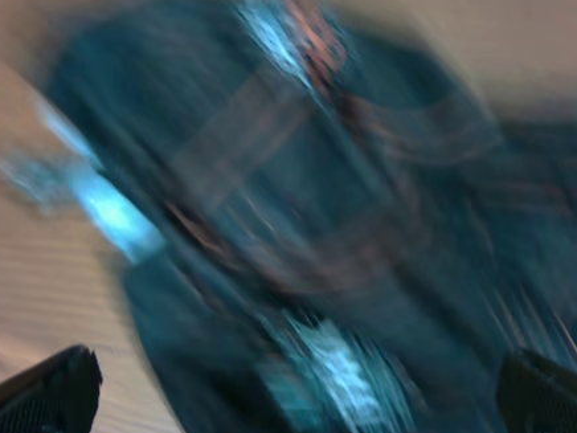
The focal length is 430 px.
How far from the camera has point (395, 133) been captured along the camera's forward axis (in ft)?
0.790

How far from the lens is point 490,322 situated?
0.221m

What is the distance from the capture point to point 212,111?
0.818 ft

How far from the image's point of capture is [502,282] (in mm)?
224

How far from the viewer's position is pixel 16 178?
251 mm

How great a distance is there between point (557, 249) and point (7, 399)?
0.804 feet

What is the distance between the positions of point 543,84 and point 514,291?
0.393ft

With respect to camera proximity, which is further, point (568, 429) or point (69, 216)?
point (69, 216)

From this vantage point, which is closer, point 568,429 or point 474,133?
point 568,429

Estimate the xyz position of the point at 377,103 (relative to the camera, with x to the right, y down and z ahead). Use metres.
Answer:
(0.051, -0.064, 0.244)

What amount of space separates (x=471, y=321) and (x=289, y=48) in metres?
0.184

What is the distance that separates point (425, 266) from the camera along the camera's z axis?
22.8 centimetres

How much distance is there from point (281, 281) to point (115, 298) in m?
0.091

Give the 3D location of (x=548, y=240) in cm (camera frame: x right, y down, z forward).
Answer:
(14.0, 1.3, 22.6)

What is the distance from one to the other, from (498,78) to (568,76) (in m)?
0.040

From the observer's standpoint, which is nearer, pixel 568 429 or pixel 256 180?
pixel 568 429

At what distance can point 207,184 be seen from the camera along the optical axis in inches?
9.58

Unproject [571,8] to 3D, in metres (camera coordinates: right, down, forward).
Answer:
(0.167, -0.123, 0.246)

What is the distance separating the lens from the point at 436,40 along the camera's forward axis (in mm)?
248

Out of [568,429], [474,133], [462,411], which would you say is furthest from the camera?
[474,133]

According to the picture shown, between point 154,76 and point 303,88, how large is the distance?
8.9 centimetres

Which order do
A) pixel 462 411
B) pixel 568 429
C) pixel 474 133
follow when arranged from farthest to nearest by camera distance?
pixel 474 133
pixel 462 411
pixel 568 429

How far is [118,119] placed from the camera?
25.2 centimetres
